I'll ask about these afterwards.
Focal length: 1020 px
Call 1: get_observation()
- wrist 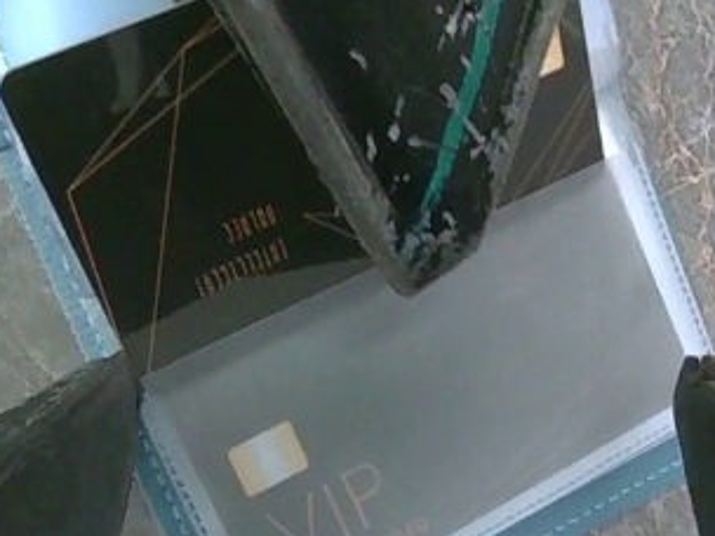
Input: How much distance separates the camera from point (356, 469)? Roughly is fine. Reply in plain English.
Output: 7in or so.
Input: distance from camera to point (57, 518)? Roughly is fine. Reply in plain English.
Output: That's 5in.
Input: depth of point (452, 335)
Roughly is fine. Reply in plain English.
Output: 7in or so.
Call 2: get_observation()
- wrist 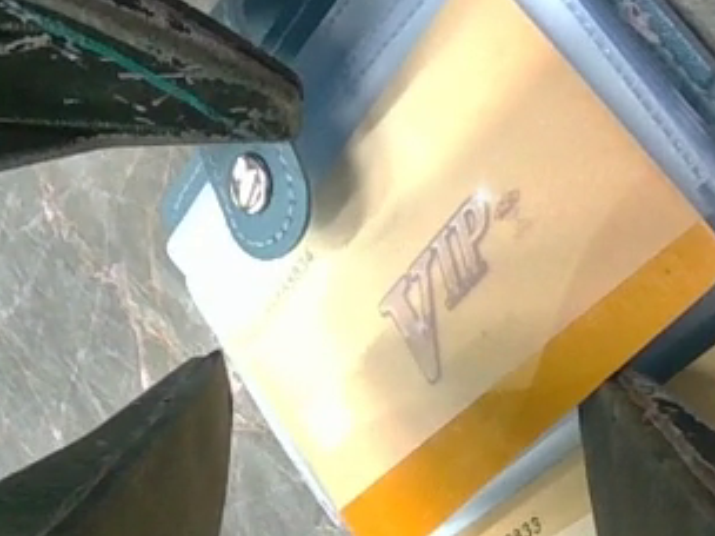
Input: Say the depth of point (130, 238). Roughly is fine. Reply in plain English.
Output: 9in, roughly.
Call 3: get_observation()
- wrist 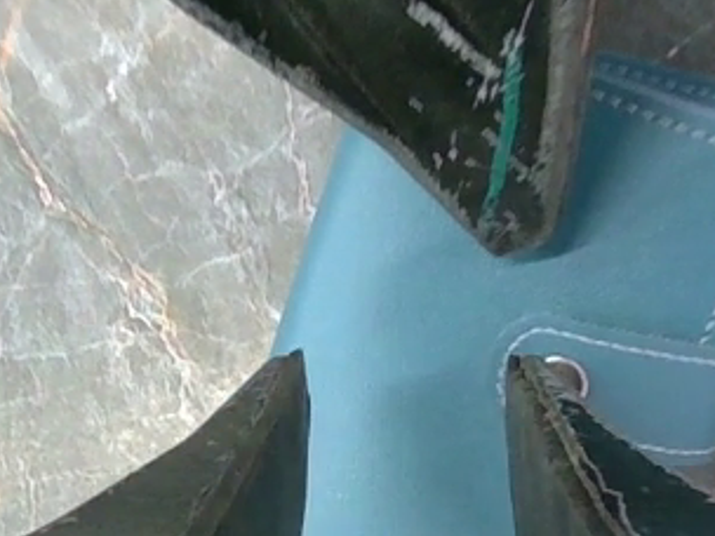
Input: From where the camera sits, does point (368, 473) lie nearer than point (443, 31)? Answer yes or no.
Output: no
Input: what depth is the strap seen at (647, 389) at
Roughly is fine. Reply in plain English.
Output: Depth: 7in.
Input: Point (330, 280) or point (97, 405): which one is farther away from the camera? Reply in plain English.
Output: I'd go with point (97, 405).
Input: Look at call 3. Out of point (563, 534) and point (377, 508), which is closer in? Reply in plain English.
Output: Point (563, 534), by the look of it.
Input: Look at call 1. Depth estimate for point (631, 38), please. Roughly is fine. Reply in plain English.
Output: Roughly 7in.
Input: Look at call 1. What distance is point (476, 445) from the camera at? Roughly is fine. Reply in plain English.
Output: Close to 7in.
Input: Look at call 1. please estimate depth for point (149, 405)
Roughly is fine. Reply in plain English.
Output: 6in from the camera.
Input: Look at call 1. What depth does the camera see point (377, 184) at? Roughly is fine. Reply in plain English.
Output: It's roughly 5in from the lens.
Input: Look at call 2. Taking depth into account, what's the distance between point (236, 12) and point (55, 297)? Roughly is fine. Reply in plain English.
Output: It's about 4in.
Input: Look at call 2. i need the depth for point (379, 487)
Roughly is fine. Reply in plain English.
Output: 6in, roughly.
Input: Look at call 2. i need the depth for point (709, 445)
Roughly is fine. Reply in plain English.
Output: That's 4in.
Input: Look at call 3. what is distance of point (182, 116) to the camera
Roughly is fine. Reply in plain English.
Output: Looks like 8in.
